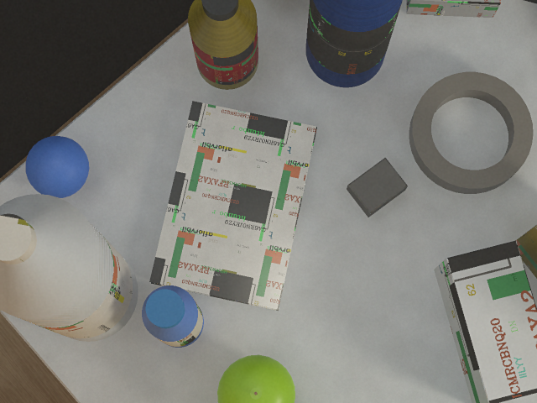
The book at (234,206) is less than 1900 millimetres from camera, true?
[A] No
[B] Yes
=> B
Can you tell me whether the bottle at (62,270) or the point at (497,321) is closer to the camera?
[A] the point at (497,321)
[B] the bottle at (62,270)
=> B
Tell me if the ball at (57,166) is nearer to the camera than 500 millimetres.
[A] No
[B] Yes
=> A
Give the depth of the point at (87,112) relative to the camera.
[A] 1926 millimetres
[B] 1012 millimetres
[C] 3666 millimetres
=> B
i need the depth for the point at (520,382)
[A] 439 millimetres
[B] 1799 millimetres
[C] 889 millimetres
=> C
